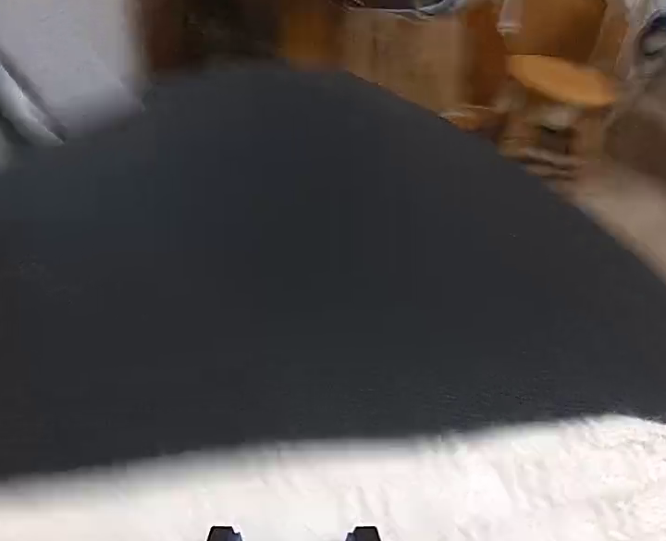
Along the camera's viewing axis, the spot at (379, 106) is 32.1 centimeters out.
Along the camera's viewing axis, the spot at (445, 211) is 24.4 centimeters out.
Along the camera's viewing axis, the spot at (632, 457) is 15.2 centimeters out.
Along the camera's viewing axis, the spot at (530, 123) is 120.4 centimeters out.
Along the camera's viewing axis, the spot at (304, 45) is 82.4 centimeters out.
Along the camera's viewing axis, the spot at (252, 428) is 15.9 centimeters out.
